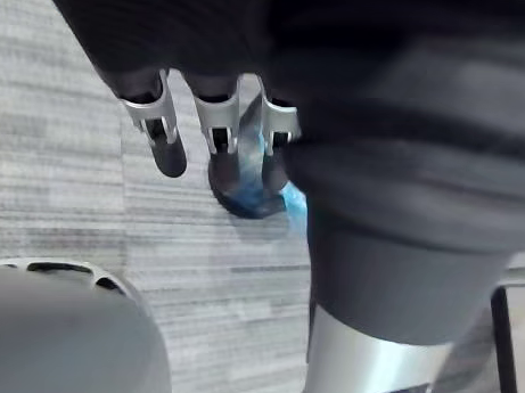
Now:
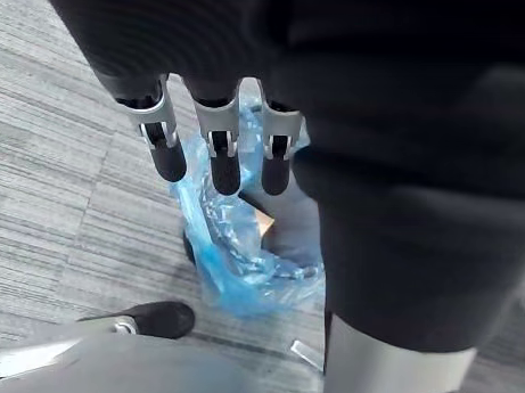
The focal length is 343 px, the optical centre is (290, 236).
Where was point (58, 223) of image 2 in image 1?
[105, 203]
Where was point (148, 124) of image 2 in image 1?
on the gripper
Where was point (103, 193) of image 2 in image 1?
[131, 164]
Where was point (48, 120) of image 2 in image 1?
[54, 103]
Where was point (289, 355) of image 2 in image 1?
hidden
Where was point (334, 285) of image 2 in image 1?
on the gripper
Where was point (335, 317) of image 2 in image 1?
on the gripper
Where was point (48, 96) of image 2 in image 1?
[44, 78]
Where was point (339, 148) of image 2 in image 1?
on the gripper
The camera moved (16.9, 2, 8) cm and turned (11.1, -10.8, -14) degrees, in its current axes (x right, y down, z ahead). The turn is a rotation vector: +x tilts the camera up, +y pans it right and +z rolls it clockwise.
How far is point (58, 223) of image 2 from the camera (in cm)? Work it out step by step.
In image 1: (105, 203)
Lens distortion: small
With the camera's turn undone = (105, 203) rotated by (-11.1, 10.8, 14) degrees = (187, 236)
Disparity in x = 187 - 58 = 129 px
Pixels from centre = 187 - 290 = -103 px
Depth = (focal length * move right - pixels from centre * move ahead) / disparity = (343 * 16.9 - (-103) * 8) / 129 = (5796.7 - (-824)) / 129 = 6620.7 / 129 = 51.3 cm
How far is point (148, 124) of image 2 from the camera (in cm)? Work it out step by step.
In image 1: it moves with the camera, so can't triangulate
Depth: about 13.1 cm
